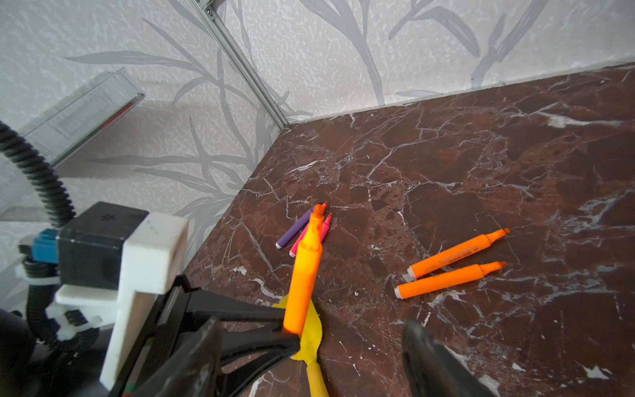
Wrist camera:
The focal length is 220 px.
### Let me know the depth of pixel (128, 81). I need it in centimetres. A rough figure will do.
45 centimetres

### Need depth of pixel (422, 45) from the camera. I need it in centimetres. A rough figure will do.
45 centimetres

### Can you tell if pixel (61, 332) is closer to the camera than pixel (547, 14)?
yes

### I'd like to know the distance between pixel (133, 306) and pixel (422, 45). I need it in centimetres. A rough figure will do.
58 centimetres

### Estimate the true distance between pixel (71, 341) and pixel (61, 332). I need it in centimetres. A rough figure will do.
1 centimetre

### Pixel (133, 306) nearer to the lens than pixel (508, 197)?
yes

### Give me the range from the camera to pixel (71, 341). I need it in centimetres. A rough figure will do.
13 centimetres

